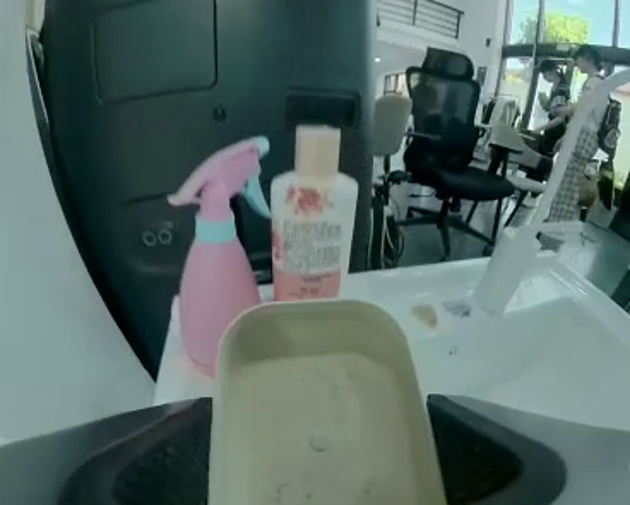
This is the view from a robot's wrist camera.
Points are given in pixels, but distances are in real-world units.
The distance from the spot at pixel (144, 96) to the spot at pixel (173, 368) is 32 cm.
The distance from the camera to the spot at pixel (546, 303) is 33 cm.
Of the spot at pixel (178, 242) and the spot at pixel (144, 96), the one sitting further away is the spot at pixel (178, 242).
The estimated depth of the spot at pixel (146, 189) from the camera is 32 cm.
The z-distance from the camera to the spot at pixel (362, 118) is 40 cm.
Going straight from the spot at pixel (178, 242) to the spot at pixel (546, 303) covers 60 cm.
In camera coordinates, the spot at pixel (552, 413) has a depth of 17 cm.
Looking through the camera, the spot at pixel (173, 368) is about 23 cm away.
